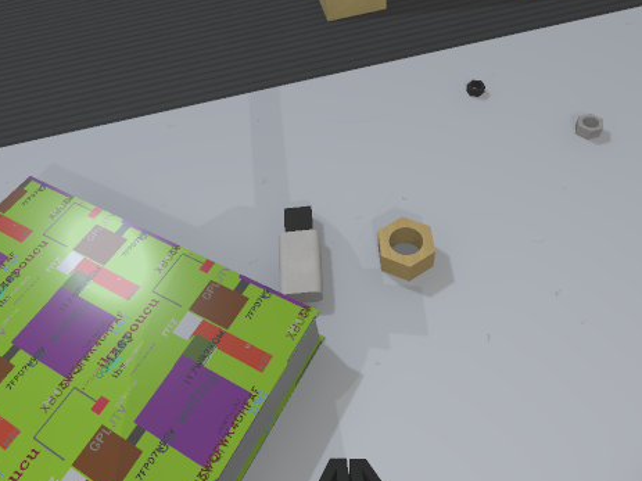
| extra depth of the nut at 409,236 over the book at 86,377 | 49mm. |
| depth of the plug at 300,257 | 265mm. |
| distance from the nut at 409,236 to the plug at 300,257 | 56mm. |
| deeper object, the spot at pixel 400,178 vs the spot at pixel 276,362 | The spot at pixel 400,178. |
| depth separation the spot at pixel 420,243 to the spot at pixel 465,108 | 61mm. |
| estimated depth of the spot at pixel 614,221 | 272mm. |
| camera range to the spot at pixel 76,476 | 200mm. |
